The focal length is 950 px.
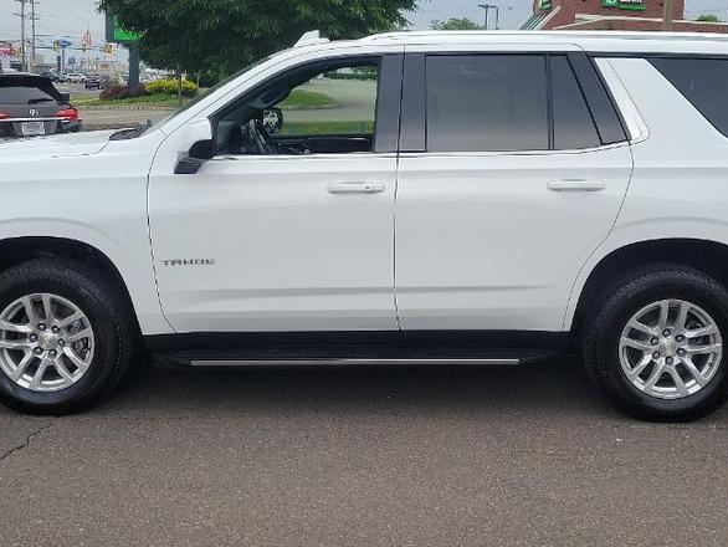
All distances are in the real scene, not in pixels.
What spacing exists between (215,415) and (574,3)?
72813 mm

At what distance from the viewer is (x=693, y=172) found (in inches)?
179

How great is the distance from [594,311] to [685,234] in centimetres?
57

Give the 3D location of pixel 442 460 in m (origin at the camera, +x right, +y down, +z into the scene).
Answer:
(0.35, 0.83, 4.30)

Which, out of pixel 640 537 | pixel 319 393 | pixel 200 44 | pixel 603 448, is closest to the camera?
pixel 640 537

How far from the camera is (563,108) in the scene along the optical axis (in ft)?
15.3

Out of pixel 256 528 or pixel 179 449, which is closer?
pixel 256 528

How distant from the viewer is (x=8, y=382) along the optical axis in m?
4.79

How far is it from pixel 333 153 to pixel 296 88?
0.57 metres

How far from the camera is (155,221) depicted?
459 centimetres

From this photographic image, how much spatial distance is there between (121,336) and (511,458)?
1958 millimetres

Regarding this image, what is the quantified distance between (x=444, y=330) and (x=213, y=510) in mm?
1465

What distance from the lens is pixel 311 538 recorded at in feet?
11.7

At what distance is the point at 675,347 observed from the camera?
15.3 ft

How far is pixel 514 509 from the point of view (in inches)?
149

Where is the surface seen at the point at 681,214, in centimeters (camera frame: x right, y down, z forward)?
(152, -28, 452)

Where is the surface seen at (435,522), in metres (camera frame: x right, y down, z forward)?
(0.27, 0.95, 3.69)

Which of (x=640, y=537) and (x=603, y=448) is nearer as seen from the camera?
(x=640, y=537)

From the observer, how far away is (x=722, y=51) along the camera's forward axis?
4666 millimetres

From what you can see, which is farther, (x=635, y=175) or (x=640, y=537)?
(x=635, y=175)

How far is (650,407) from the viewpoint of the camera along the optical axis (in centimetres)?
466

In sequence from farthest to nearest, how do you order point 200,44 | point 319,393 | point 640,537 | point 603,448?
point 200,44
point 319,393
point 603,448
point 640,537

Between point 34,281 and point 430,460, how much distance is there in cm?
208
